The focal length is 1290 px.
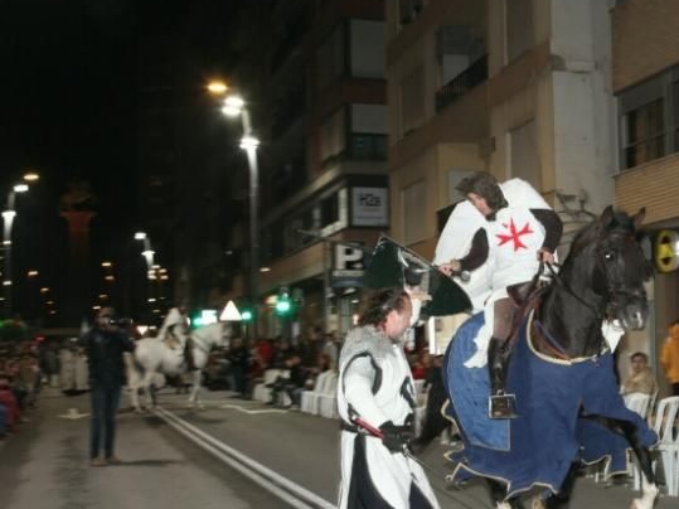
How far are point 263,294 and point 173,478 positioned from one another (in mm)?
50569

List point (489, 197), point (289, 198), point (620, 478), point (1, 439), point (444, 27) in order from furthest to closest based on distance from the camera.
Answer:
point (289, 198) → point (444, 27) → point (1, 439) → point (620, 478) → point (489, 197)

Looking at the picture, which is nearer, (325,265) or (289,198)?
(325,265)

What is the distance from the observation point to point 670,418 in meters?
13.5

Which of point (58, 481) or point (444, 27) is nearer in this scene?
point (58, 481)

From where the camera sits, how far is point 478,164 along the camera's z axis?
3349 centimetres

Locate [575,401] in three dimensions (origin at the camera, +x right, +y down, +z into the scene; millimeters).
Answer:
(1680, 1047, 9060)

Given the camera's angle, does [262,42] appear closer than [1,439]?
No

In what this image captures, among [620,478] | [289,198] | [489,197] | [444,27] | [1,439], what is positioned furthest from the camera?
[289,198]

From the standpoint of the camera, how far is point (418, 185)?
36.0 meters

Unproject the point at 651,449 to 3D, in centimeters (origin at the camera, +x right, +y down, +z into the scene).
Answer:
(236, 147, 954)

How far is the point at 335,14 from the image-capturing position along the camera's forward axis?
46695mm

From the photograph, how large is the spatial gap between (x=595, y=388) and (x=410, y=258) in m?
2.25

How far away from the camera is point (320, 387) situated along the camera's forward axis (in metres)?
28.0

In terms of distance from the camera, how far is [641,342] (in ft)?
79.8

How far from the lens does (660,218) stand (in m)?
22.6

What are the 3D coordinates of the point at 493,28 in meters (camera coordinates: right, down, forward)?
(3.45, -5.07, 28.89)

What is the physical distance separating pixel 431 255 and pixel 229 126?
48.3 m

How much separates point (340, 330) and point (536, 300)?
34.7 metres

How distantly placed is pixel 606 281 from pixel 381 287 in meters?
2.59

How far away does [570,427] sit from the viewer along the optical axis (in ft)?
29.6

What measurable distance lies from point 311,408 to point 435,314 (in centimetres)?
1803

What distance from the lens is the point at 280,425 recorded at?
24373 millimetres
